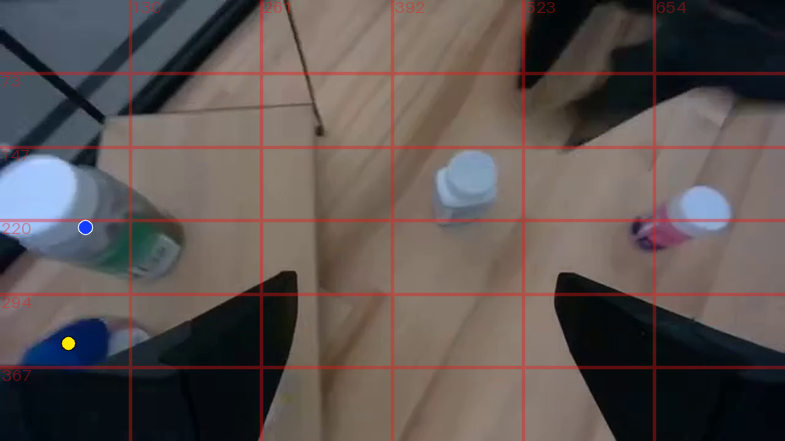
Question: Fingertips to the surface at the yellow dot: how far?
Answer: Approx. 9.3 in

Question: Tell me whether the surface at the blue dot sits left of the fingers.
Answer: Yes

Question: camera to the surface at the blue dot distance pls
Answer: Approx. 9.0 in

